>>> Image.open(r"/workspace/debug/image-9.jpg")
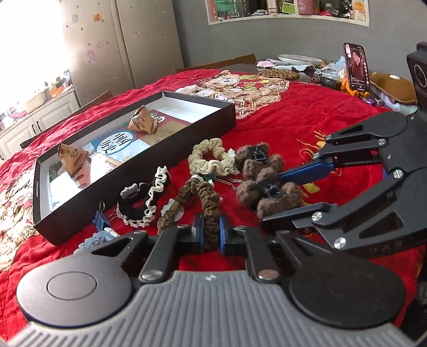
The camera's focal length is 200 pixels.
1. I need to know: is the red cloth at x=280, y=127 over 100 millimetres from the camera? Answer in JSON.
{"answer": true}
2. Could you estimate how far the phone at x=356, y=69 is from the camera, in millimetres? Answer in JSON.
{"answer_mm": 391}
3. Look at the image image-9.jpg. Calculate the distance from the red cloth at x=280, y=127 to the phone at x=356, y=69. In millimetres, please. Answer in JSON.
{"answer_mm": 376}
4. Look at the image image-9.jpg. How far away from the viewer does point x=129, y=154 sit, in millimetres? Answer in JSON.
{"answer_mm": 286}
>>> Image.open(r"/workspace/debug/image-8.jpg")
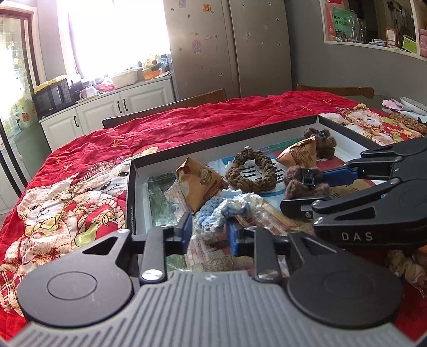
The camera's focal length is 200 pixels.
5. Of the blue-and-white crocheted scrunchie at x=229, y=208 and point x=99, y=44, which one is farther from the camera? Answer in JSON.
{"answer": "point x=99, y=44"}
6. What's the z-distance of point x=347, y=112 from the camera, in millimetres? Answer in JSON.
{"answer_mm": 414}
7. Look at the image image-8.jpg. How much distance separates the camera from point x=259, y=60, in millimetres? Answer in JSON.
{"answer_mm": 1278}
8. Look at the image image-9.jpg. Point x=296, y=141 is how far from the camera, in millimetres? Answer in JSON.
{"answer_mm": 263}
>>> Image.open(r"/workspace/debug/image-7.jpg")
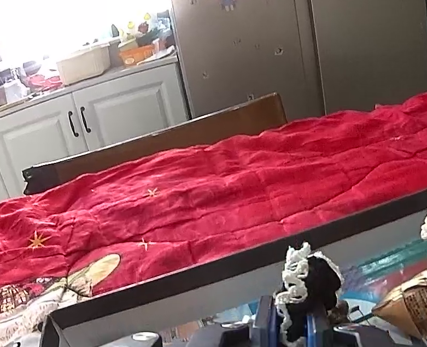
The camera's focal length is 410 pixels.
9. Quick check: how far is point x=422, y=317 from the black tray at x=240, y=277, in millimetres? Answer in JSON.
{"answer_mm": 110}
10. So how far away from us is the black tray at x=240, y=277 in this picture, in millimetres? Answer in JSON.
{"answer_mm": 239}
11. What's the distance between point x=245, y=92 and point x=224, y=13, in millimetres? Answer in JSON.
{"answer_mm": 276}
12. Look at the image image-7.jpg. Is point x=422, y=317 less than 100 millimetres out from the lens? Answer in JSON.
{"answer": false}
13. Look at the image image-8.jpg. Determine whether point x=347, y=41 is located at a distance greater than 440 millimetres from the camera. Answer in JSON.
{"answer": true}
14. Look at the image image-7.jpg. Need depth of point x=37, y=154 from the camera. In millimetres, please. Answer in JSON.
{"answer_mm": 1690}
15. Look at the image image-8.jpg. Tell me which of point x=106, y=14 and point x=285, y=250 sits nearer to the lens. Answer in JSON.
{"answer": "point x=285, y=250"}
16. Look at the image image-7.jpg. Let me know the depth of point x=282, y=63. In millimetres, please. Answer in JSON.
{"answer_mm": 1326}
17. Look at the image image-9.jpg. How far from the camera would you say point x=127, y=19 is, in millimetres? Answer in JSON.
{"answer_mm": 1067}
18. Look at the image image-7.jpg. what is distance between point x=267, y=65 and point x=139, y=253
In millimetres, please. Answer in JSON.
{"answer_mm": 1102}
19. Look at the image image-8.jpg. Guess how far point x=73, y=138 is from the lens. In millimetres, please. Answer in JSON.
{"answer_mm": 1547}
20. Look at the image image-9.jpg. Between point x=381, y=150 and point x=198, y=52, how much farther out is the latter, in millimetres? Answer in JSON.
{"answer_mm": 1324}
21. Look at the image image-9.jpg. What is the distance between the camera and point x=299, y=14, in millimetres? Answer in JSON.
{"answer_mm": 695}
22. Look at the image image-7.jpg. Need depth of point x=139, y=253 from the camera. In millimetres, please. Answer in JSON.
{"answer_mm": 336}
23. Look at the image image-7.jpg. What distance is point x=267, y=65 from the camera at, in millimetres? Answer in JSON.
{"answer_mm": 1324}
